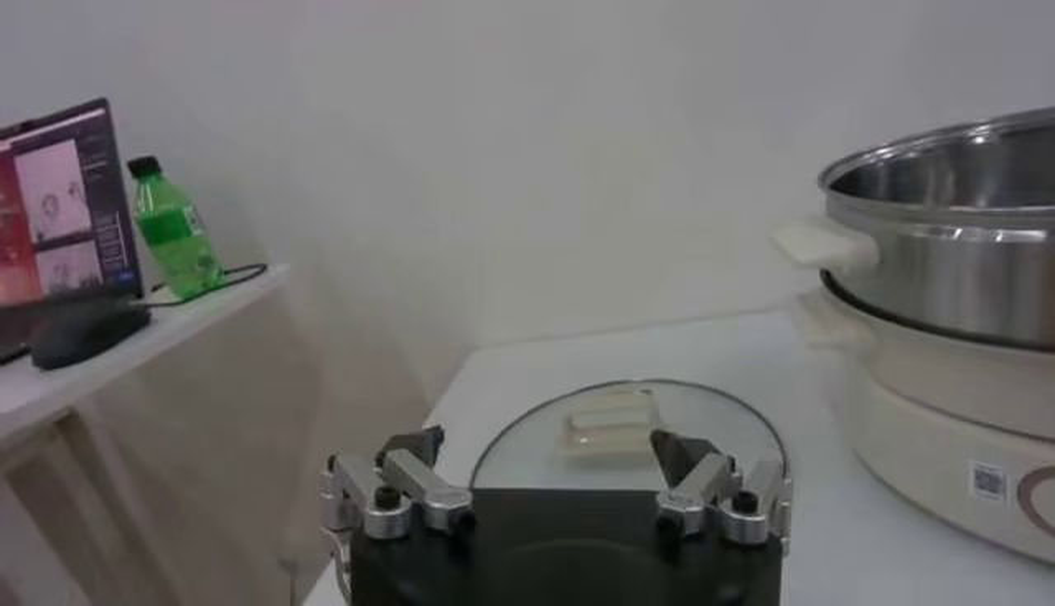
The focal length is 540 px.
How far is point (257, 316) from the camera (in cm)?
92.0
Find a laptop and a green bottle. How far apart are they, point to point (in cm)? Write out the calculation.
Laptop: pixel (68, 239), depth: about 71.8 cm
Green bottle: pixel (167, 214), depth: about 61.9 cm
Gap across the image: about 20.1 cm
Depth gap = 71.8 - 61.9 = 9.9 cm
Distance = sqrt(gap across the image^2 + depth gap^2) = sqrt(20.1^2 + 9.9^2) = 22.4 cm
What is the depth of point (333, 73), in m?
0.725
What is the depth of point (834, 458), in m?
0.443
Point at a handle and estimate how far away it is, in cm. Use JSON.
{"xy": [821, 244], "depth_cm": 35.2}
